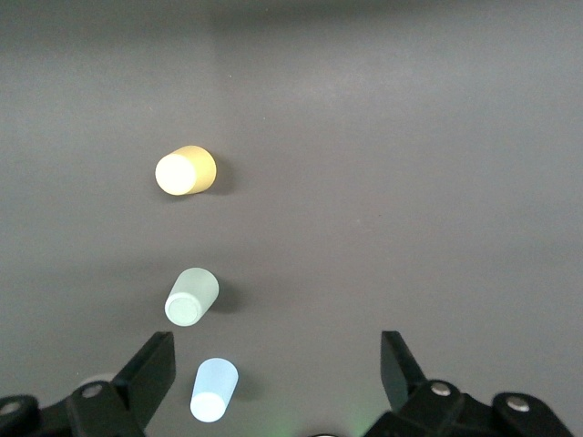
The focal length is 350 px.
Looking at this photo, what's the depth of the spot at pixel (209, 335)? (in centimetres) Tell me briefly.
64 cm.

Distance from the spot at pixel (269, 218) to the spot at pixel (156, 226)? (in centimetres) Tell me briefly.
It comes to 19 cm.

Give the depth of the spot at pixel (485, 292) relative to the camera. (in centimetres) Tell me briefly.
63 cm from the camera.

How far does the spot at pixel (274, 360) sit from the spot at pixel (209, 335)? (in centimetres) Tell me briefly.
Somewhere around 13 cm.

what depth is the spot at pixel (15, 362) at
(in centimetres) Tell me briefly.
Its depth is about 64 cm.

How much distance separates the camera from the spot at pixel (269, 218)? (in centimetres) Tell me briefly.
It's 59 cm away.

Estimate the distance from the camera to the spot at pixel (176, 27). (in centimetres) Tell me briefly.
I'd estimate 52 cm.

